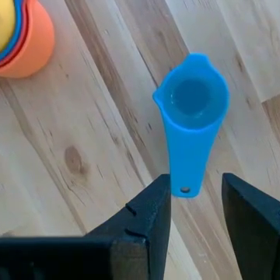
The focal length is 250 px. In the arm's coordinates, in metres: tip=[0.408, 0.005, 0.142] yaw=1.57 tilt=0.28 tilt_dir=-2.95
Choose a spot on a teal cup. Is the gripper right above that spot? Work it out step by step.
Teal cup: at (191, 110)
Going straight down, the gripper lands at: (194, 150)
Error right in the picture ≈ -0.003 m
Error up in the picture ≈ 0.038 m
Picture right, in the arm's axes = (cos(yaw), sin(yaw)) = (cos(1.57), sin(1.57)) = (0.001, 1.000)
Picture up, in the arm's axes = (-sin(yaw), cos(yaw)) = (-1.000, 0.001)
Move = error right × picture right + error up × picture up = -0.003 × (0.001, 1.000) + 0.038 × (-1.000, 0.001) = (-0.038, -0.003) m
Goal = tip + move = (0.408, 0.005) + (-0.038, -0.003) = (0.370, 0.002) m
Distance to move = √((-0.038)² + (-0.003)²) = 0.038 m
Lined up (within 0.02 m)? 0.038 ≥ 0.02, so no
